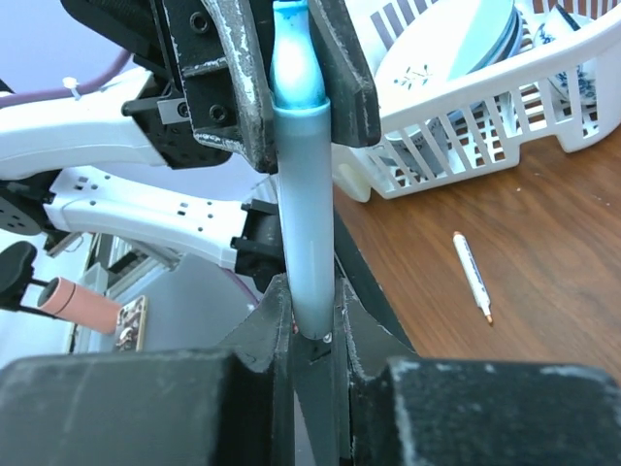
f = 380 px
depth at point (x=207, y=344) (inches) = 22.8
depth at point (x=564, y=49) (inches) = 11.5
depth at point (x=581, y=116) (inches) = 14.2
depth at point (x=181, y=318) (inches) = 25.7
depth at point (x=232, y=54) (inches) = 3.2
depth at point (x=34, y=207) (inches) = 14.6
